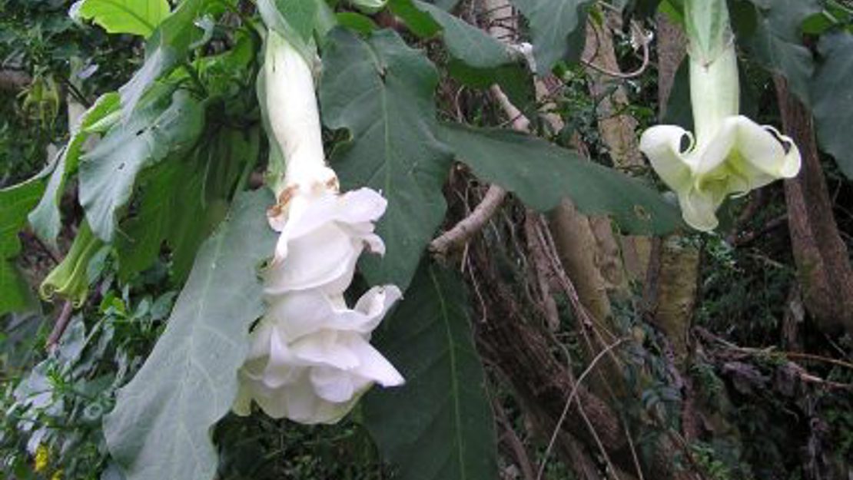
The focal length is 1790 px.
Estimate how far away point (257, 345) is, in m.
1.040
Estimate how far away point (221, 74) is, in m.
1.253
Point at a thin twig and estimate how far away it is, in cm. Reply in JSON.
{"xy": [469, 223], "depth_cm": 145.7}
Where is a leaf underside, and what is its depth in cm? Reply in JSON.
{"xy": [386, 141], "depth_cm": 117.0}
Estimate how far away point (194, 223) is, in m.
1.296
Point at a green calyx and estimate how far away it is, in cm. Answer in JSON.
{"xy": [72, 269], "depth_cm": 125.0}
